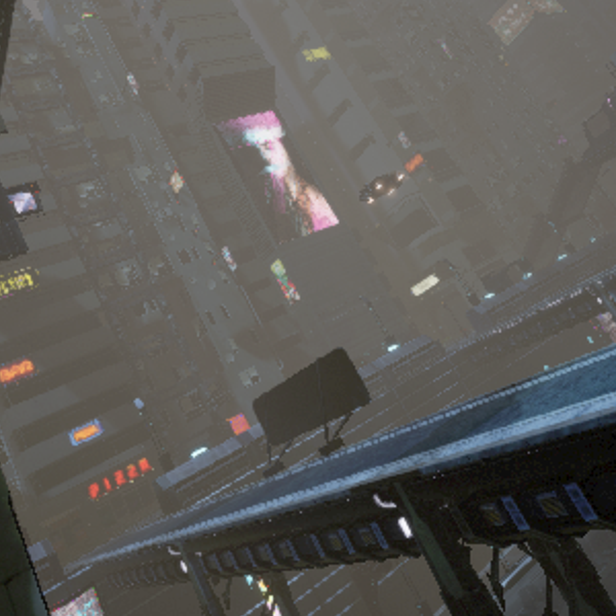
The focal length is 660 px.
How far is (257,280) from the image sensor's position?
63.3 metres

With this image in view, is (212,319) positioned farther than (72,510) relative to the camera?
Yes

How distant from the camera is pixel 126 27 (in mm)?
66816

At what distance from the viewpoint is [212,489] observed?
40.1 m

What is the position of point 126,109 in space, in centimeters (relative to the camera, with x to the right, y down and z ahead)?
(-1803, -1958, 6112)

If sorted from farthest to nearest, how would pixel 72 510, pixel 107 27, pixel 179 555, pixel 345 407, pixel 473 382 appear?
pixel 107 27 > pixel 473 382 > pixel 72 510 > pixel 179 555 > pixel 345 407

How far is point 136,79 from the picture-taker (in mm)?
64999

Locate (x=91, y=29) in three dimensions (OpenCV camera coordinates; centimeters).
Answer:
(-2258, -2890, 6260)

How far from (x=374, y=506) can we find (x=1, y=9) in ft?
56.7

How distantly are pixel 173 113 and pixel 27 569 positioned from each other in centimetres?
6244

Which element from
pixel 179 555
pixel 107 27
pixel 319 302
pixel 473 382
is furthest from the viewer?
pixel 107 27

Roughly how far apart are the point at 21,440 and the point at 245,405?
18130 mm

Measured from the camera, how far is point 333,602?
4091 cm

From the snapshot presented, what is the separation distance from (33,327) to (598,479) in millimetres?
43734

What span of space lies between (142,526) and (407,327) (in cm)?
3326

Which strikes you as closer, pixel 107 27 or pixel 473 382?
pixel 473 382

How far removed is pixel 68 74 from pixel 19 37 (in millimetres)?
5806

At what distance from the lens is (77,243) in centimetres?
5263

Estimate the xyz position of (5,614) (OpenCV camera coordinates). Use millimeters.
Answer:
(-3796, 3727, 8533)

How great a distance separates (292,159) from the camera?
228ft

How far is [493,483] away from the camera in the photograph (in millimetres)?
11841

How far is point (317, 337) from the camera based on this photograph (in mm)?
61820

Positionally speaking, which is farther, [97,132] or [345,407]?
[97,132]
